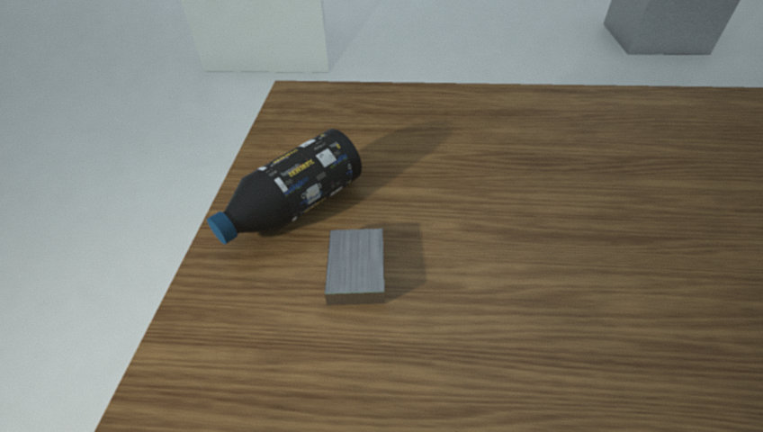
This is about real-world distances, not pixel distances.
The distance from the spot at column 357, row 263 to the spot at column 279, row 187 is 107 mm.
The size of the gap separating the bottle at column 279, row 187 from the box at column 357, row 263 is 38 mm.
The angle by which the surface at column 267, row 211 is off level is 68 deg.
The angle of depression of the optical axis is 45 deg.
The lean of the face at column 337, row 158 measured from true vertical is 41 deg.
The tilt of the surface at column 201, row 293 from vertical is 90 deg.
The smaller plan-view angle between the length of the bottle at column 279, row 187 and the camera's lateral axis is 46 deg.
